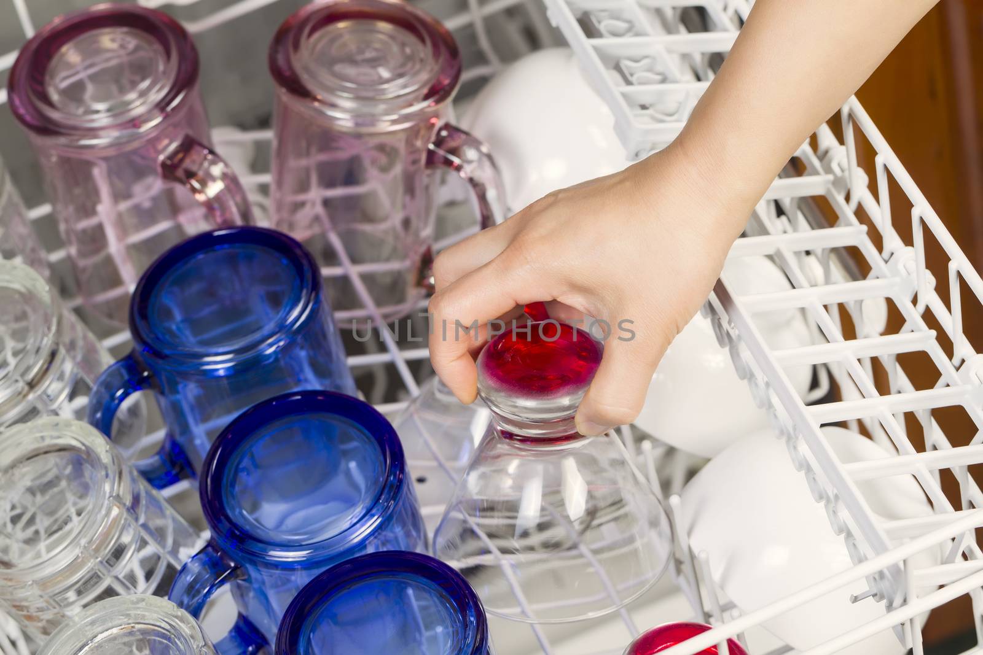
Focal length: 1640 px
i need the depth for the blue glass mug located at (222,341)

I'd estimate 626 mm.

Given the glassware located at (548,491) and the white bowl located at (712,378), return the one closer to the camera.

Should be the glassware.

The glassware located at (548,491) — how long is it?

around 104 mm

